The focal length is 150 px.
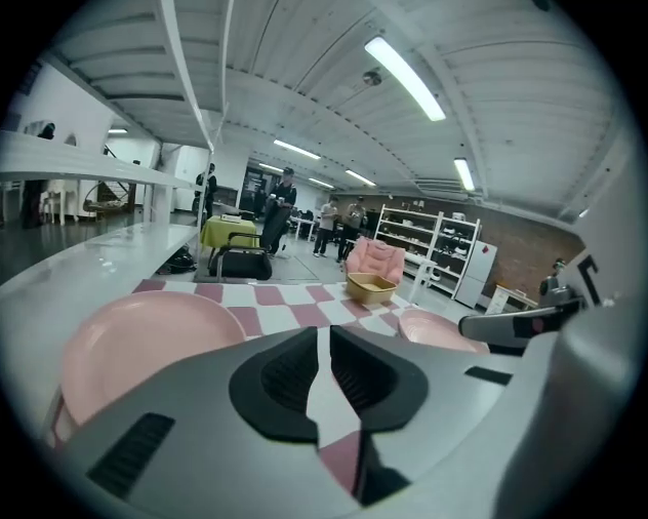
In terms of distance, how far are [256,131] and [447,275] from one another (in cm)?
619.0

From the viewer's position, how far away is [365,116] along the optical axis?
1976 millimetres

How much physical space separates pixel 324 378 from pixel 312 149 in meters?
4.92

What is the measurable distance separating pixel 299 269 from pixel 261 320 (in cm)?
253.2

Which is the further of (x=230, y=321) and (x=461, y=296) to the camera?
(x=461, y=296)

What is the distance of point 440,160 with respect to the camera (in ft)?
8.08

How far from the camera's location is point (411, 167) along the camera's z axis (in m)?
3.31

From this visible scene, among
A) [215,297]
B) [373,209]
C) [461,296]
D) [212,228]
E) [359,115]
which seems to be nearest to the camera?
[215,297]

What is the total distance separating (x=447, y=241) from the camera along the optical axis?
3387mm

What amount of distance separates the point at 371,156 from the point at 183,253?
14.082 feet

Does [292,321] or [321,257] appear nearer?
[292,321]

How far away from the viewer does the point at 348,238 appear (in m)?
3.75

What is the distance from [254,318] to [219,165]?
219.47 inches

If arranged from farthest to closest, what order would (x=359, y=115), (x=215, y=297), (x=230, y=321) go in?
(x=359, y=115)
(x=215, y=297)
(x=230, y=321)

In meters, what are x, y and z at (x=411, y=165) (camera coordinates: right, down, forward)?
(2.220, -2.346, 3.209)

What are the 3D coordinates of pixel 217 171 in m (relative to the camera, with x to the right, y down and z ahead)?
(-3.310, -2.713, 3.822)

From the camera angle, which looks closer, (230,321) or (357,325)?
(230,321)

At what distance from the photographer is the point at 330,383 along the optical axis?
0.599 ft

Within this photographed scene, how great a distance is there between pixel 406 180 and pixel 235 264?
16.334ft

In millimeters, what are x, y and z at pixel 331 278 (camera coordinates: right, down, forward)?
(134, 333, 2689)

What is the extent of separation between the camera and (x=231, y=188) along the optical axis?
4.13m

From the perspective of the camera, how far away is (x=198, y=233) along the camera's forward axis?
136.8 cm

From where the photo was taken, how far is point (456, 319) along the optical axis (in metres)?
2.16
